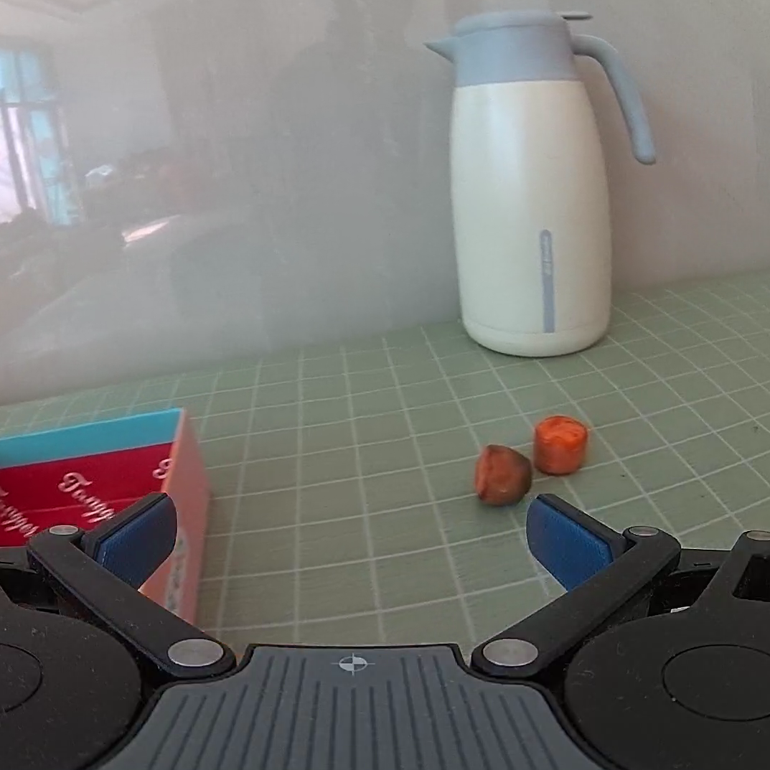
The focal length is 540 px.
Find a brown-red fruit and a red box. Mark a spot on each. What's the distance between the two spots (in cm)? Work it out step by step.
Brown-red fruit: at (502, 484), depth ≈ 25.4 cm
Red box: at (185, 467), depth ≈ 26.6 cm
Offset across the image ≈ 16.1 cm
Depth offset = 26.6 - 25.4 = 1.2 cm
Total distance = sqrt(offset across the image^2 + depth offset^2) = sqrt(16.1^2 + 1.2^2) = 16.1 cm
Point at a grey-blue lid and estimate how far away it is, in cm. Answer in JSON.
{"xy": [514, 52], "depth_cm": 32.0}
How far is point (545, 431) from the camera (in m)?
0.283
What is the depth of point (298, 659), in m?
0.061
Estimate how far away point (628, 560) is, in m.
0.082
